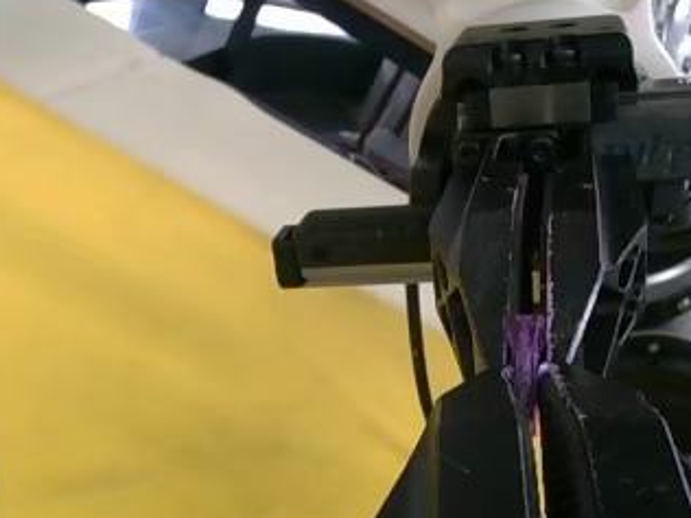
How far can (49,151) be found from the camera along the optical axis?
0.468m

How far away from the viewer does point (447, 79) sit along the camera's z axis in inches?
6.65

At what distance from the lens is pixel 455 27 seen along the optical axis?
17.3 centimetres

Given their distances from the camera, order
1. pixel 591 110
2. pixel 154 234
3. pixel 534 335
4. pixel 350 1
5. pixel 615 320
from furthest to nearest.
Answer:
pixel 350 1
pixel 154 234
pixel 591 110
pixel 615 320
pixel 534 335

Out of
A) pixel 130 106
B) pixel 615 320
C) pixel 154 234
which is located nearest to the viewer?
pixel 615 320

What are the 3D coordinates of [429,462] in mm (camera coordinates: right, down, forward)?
(7, 17, 72)

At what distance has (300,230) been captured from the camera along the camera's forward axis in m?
0.197

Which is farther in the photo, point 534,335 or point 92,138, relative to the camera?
point 92,138

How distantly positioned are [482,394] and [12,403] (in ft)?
0.898

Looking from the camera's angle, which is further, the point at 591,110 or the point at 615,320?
the point at 591,110

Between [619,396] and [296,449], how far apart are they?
29.7cm

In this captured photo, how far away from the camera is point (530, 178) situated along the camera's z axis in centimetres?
15.0

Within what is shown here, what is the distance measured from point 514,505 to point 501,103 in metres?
0.109

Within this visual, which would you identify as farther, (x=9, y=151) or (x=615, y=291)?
(x=9, y=151)

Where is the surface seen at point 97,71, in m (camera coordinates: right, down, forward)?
(-0.155, -0.118, 0.577)

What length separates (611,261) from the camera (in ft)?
0.411

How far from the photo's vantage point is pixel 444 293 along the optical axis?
0.140 m

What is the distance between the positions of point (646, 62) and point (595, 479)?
0.446ft

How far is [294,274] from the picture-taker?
20.4 centimetres

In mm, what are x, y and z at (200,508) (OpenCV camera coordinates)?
(-52, 90, 314)

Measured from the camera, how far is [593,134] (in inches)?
6.21

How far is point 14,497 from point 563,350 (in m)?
0.227
